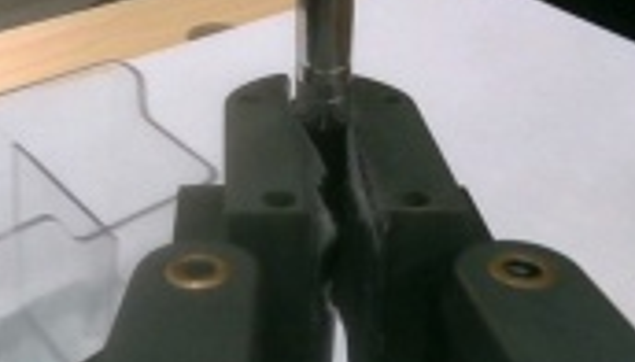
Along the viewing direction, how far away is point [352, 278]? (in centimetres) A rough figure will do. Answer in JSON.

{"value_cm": 9}

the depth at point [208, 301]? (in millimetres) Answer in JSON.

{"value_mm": 68}

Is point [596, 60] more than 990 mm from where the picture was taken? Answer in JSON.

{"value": false}

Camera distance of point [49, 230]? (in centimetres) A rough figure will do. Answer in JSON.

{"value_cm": 21}

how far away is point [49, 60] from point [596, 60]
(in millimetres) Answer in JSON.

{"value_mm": 383}

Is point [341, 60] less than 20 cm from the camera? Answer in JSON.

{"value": true}

